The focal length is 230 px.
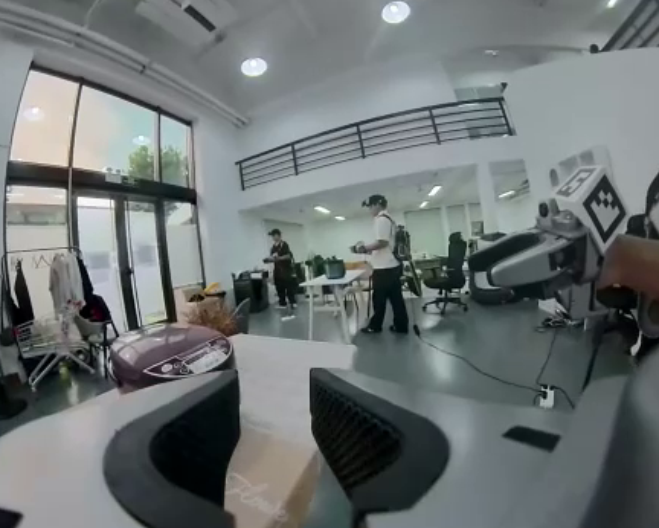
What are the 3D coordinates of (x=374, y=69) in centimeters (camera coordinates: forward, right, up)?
(426.6, 120.3, 421.6)

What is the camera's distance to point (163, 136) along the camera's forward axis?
3.512 m

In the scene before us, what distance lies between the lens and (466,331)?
8.949 ft

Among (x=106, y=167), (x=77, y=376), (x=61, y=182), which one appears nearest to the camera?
(x=77, y=376)

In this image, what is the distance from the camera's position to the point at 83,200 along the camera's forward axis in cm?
205.5

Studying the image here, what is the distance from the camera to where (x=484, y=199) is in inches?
158.16

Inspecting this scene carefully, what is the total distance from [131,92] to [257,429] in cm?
532.2

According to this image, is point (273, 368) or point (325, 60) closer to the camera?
point (273, 368)

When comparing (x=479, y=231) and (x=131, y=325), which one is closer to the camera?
(x=131, y=325)

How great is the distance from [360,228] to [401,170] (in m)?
2.692

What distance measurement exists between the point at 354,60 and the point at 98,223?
5.972 meters

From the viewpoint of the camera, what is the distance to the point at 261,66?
11.732ft

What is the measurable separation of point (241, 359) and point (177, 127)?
539.9 centimetres

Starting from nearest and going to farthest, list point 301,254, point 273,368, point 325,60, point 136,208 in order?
point 273,368 → point 136,208 → point 325,60 → point 301,254

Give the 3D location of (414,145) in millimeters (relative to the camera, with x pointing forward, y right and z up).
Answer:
(4282, 1736, 2276)

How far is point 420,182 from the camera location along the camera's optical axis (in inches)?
193.74

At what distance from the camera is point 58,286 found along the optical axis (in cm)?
152.5

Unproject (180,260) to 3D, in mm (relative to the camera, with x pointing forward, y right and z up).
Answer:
(3873, -2868, 65)

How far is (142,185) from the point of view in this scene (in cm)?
300.8

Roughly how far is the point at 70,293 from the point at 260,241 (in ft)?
15.467

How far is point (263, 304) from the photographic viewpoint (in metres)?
4.651

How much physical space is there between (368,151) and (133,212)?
459.4cm

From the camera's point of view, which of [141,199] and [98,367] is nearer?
[98,367]
